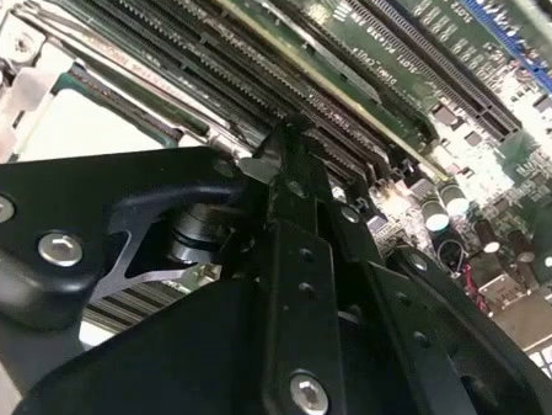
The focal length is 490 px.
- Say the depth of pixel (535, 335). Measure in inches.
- 7.4 inches
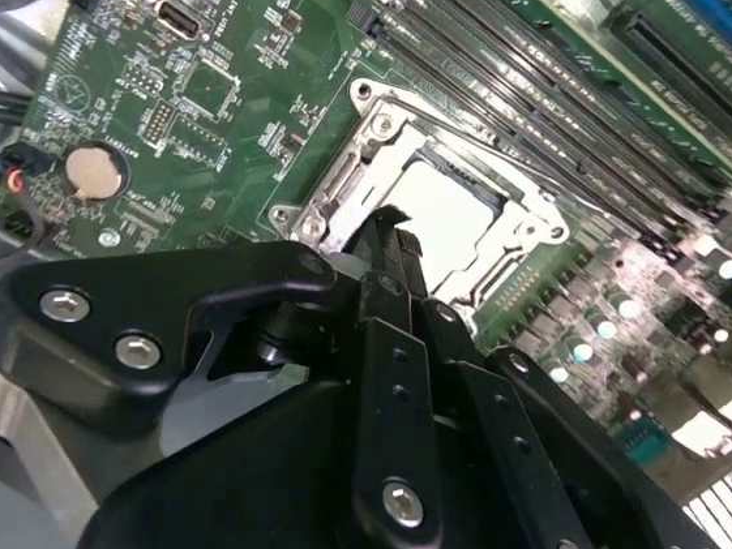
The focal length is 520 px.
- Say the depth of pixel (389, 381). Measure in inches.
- 3.4 inches
